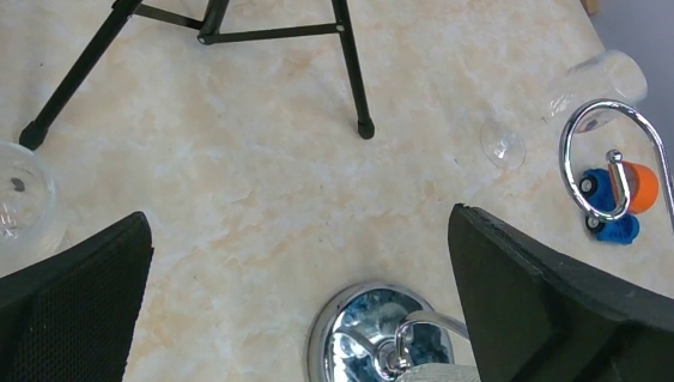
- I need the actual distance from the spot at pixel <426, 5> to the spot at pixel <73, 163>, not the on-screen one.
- around 0.495 m
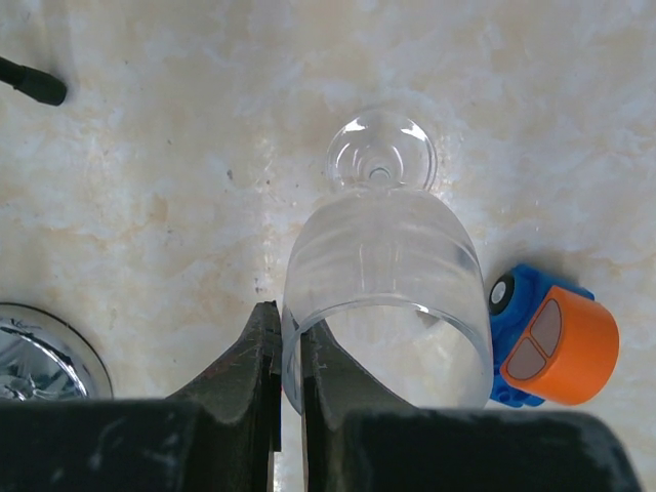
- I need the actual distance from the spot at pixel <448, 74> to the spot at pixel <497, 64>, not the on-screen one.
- around 0.028 m
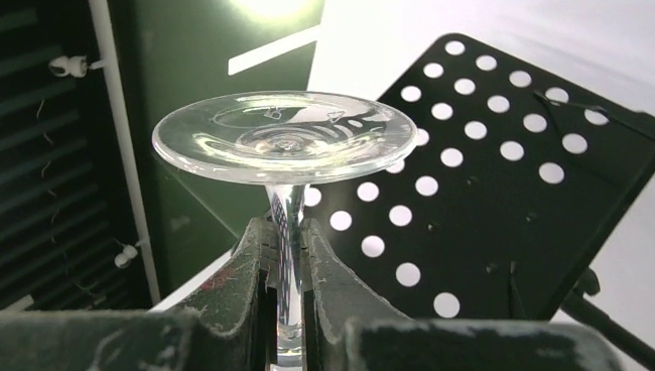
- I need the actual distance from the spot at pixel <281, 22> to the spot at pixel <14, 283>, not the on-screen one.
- around 1.921 m
